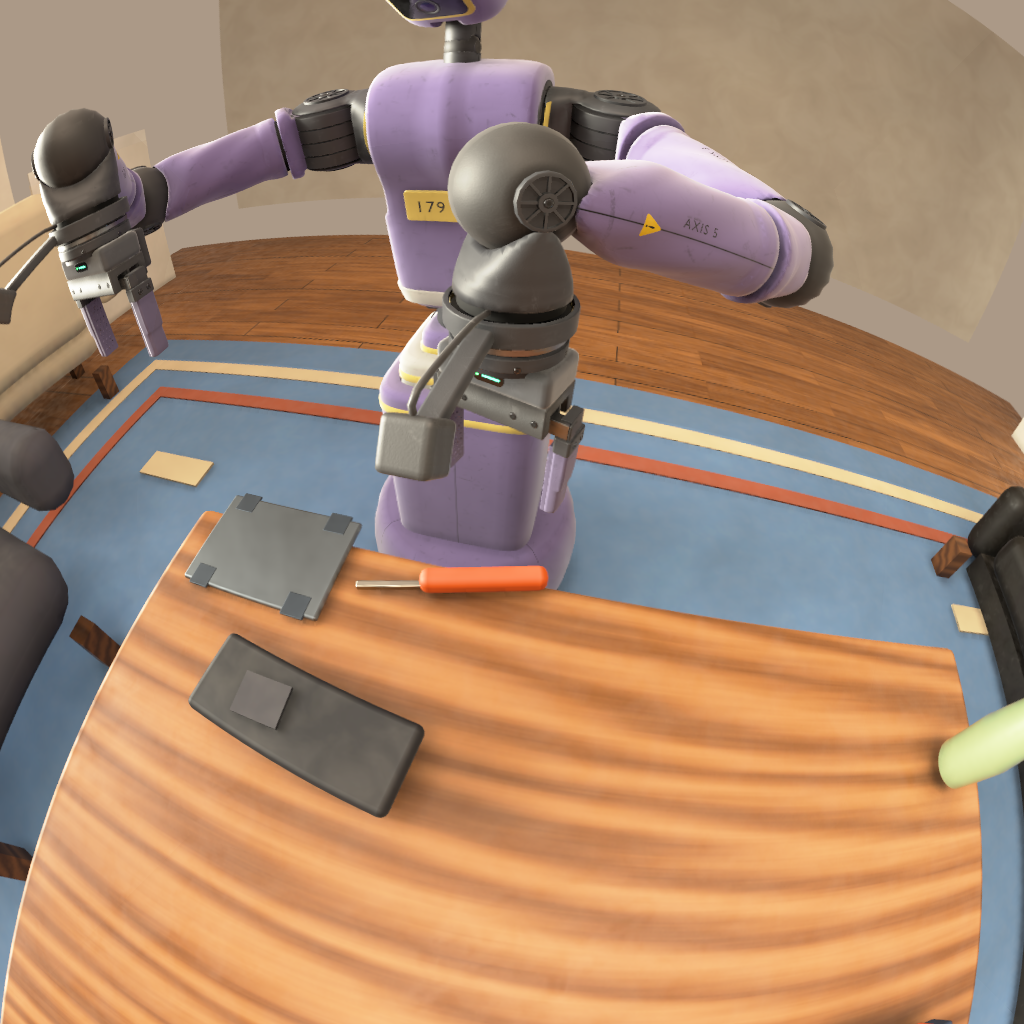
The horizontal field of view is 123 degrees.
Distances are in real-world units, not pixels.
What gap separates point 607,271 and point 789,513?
6.130 feet

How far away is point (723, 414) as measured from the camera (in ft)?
5.17

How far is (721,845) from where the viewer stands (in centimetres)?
34.0

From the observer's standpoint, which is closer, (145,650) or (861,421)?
(145,650)

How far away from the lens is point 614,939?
11.24 inches

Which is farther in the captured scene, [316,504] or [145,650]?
[316,504]

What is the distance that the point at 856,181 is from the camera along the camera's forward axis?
2.61 m

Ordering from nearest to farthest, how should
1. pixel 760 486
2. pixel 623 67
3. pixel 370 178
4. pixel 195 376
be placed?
pixel 760 486
pixel 195 376
pixel 623 67
pixel 370 178

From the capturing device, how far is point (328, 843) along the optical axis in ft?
1.08

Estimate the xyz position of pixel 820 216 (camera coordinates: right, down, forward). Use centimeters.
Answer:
(267.9, -256.6, 297.2)

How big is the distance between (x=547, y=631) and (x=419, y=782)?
0.20 meters

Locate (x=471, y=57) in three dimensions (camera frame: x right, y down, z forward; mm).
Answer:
(-40, -445, 315)

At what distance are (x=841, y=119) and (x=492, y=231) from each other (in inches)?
180.84

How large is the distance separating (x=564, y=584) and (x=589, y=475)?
1.213ft

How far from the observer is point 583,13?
86.36 inches

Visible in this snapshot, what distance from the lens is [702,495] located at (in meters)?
1.29

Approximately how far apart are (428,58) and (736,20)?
8.238 feet

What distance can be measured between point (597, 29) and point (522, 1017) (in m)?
4.67

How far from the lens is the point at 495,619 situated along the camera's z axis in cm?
49.6

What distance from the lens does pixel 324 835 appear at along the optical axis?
0.33 metres

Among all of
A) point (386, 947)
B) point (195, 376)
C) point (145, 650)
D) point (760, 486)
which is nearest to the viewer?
point (386, 947)

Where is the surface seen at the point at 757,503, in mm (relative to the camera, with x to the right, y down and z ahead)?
(725, -25, 1283)

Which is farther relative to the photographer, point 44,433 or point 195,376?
point 195,376
